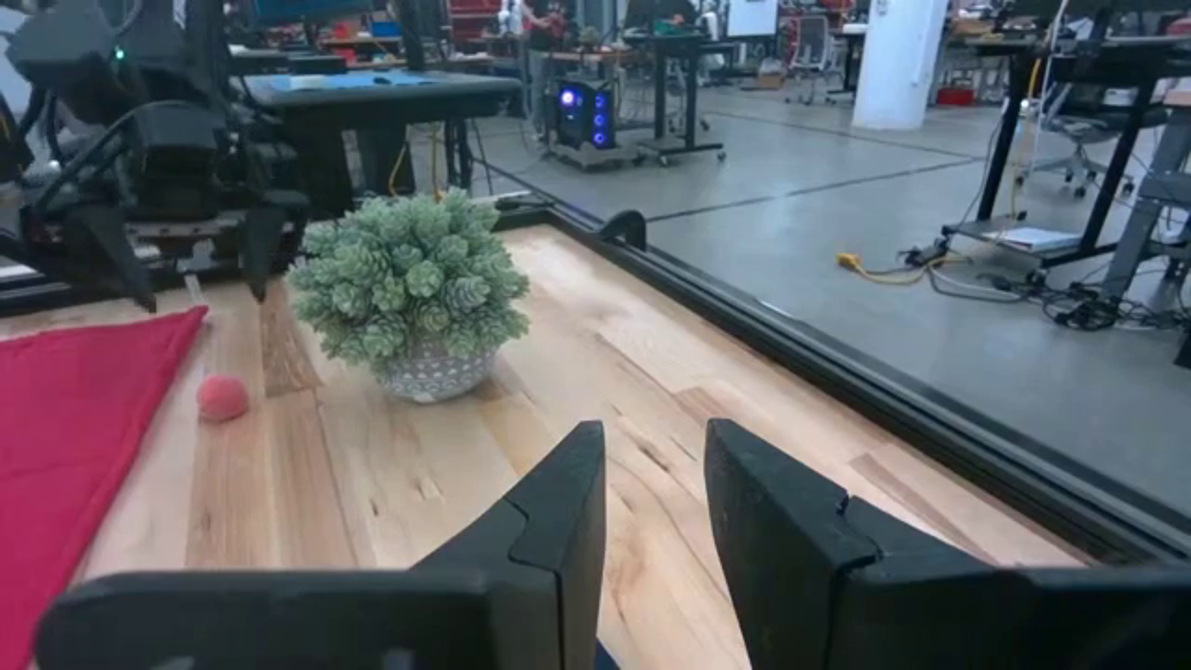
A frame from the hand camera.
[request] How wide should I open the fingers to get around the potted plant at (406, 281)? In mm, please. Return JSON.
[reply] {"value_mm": 129}
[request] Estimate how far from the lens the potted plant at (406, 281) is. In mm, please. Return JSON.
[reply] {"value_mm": 355}
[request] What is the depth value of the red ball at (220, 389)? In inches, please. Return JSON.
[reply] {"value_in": 16.3}
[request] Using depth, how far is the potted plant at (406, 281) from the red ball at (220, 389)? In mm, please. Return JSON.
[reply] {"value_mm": 174}
